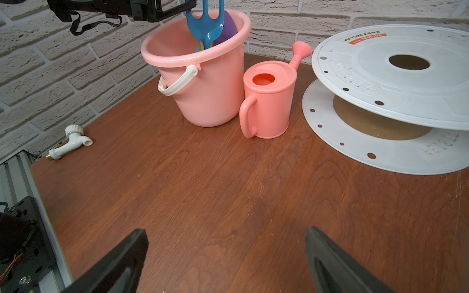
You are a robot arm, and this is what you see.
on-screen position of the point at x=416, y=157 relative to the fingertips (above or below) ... above
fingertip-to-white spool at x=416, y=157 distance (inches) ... 14.7
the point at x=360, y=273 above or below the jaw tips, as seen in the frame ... below
